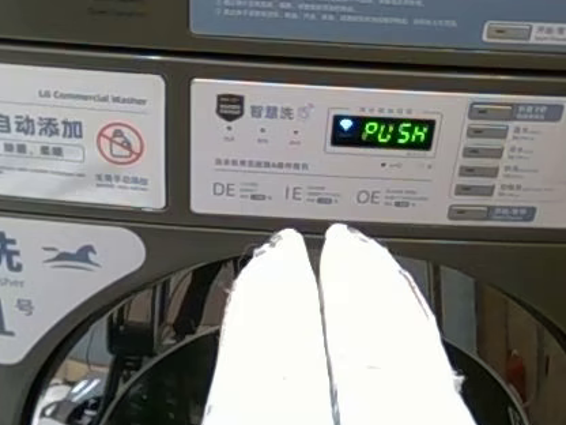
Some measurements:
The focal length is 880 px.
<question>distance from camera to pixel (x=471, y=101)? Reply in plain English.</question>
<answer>Somewhere near 60.0 cm.</answer>
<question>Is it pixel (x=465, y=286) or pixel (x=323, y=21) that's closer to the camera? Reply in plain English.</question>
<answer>It's pixel (x=323, y=21).</answer>
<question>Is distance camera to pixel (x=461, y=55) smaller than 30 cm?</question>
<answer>No.</answer>
